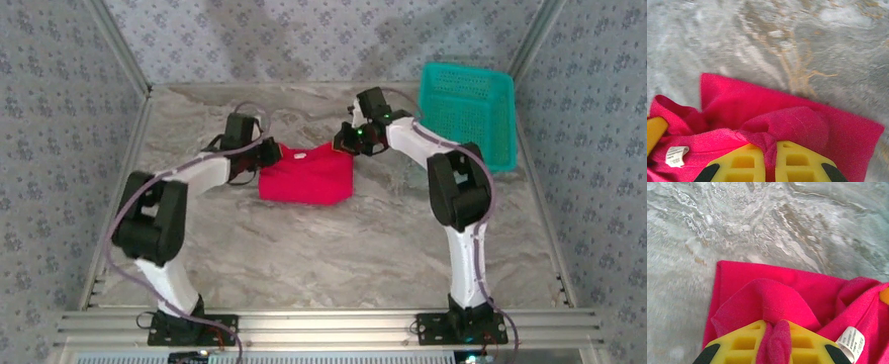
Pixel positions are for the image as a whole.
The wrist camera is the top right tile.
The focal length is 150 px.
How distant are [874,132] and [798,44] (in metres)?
0.09

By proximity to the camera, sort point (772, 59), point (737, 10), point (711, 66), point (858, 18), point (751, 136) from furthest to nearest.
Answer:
point (711, 66) → point (737, 10) → point (772, 59) → point (858, 18) → point (751, 136)

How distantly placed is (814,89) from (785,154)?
0.254ft

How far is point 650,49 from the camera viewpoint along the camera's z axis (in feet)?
1.31

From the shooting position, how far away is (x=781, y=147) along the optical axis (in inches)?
3.11

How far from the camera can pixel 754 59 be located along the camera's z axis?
0.17 meters

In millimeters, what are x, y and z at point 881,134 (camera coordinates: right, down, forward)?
(82, 31, 106)

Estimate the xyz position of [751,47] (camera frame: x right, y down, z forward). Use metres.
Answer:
(-0.021, -0.051, 0.175)

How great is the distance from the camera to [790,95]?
144 mm

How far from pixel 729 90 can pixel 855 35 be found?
0.14 m

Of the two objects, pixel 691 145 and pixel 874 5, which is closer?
pixel 874 5

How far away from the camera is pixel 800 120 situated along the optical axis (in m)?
0.10

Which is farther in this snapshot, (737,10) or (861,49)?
(737,10)

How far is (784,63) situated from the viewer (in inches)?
5.89

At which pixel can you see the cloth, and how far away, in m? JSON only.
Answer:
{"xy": [760, 102], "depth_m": 0.153}

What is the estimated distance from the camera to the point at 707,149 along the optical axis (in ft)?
0.39

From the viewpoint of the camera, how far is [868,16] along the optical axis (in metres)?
0.10

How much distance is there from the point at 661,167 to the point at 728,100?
0.312 ft
